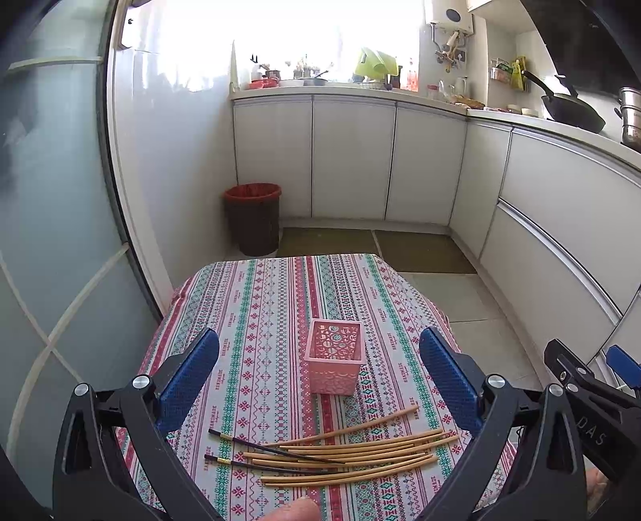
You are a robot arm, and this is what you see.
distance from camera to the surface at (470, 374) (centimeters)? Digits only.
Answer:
7.0
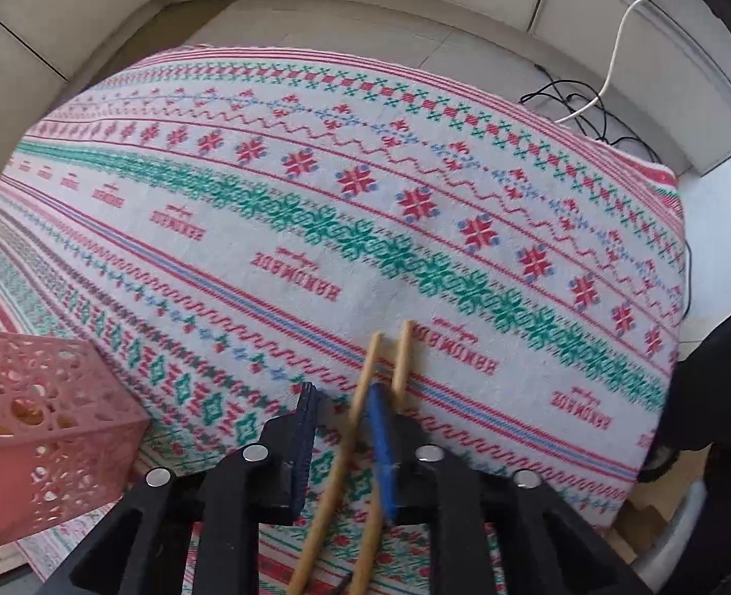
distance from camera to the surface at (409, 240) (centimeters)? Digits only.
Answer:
12.1
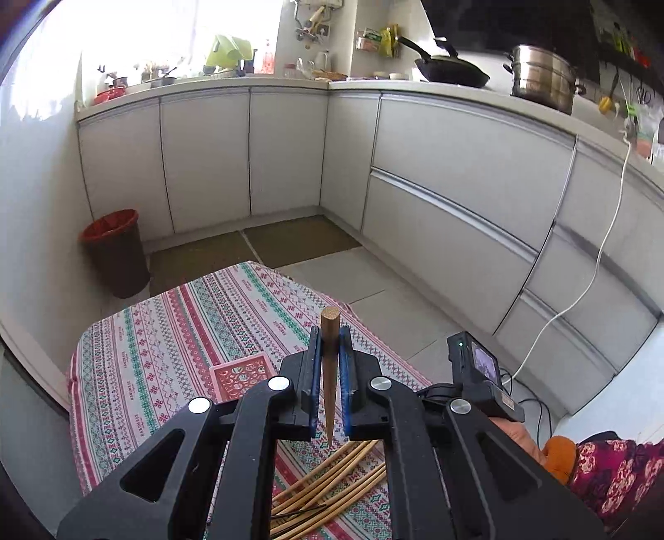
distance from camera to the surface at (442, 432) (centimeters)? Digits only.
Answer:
5.8
